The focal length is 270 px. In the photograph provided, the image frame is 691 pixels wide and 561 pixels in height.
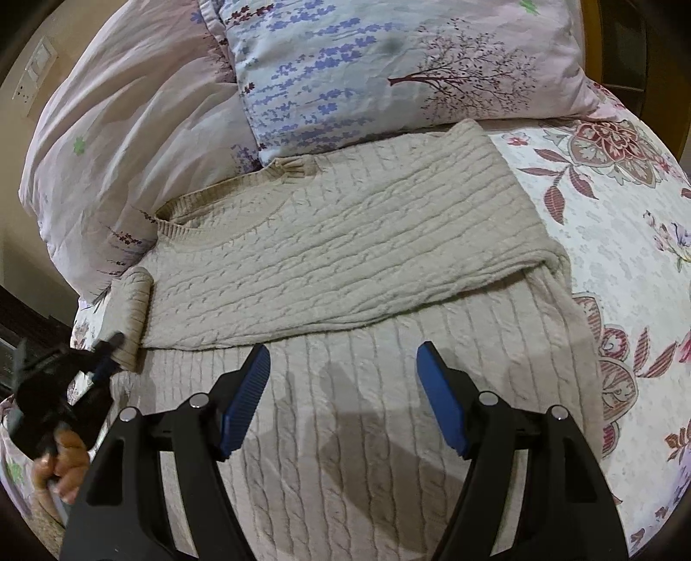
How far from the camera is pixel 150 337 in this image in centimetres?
21.9

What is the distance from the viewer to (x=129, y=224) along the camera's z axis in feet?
0.84

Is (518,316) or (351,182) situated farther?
(351,182)

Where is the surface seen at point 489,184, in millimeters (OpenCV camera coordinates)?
(97, -65, 149)

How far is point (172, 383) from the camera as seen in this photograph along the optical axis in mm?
186

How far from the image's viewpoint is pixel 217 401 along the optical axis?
0.241ft

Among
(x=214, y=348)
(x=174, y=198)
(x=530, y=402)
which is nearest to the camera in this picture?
(x=530, y=402)

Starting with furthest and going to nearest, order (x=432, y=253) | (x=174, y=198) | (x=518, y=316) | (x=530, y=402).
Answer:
(x=174, y=198) → (x=432, y=253) → (x=518, y=316) → (x=530, y=402)

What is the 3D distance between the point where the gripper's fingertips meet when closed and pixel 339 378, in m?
0.02

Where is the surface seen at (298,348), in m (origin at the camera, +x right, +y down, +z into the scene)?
(-0.028, 0.042, 0.159)

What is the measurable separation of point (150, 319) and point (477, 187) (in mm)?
333

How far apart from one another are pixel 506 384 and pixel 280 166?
259mm

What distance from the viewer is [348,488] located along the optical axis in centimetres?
10.7

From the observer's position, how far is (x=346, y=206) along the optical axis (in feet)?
0.66

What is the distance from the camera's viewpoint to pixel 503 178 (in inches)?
5.67

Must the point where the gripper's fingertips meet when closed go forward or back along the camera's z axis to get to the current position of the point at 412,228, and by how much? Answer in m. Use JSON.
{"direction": "forward", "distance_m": 0.039}

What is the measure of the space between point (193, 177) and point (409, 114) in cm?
23.4

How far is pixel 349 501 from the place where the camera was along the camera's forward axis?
10.3 cm

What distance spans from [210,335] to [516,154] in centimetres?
30.1

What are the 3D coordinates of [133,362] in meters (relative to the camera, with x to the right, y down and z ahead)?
(-0.221, 0.086, 0.202)

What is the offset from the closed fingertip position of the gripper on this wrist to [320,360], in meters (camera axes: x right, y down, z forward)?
(-0.015, 0.010, 0.021)

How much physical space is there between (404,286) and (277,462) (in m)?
0.13

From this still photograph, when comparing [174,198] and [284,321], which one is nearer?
[284,321]

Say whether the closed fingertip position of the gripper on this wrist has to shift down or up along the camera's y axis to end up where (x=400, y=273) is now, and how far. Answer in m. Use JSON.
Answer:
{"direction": "up", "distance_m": 0.041}

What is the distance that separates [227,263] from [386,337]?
16.0 cm

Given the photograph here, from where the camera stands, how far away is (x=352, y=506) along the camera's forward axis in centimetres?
10.1

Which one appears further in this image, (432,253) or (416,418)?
(432,253)
